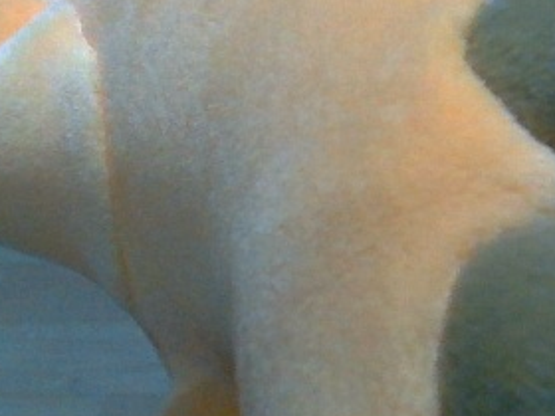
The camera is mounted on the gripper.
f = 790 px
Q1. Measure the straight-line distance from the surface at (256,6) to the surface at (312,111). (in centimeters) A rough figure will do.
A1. 2 centimeters

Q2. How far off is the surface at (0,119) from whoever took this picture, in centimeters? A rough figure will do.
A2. 11 centimeters

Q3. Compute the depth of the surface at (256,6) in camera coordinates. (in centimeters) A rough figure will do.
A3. 9 centimeters

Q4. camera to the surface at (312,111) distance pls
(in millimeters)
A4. 71 millimeters

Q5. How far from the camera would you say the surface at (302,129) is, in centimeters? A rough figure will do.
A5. 7 centimeters

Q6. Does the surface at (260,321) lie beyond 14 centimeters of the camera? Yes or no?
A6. no

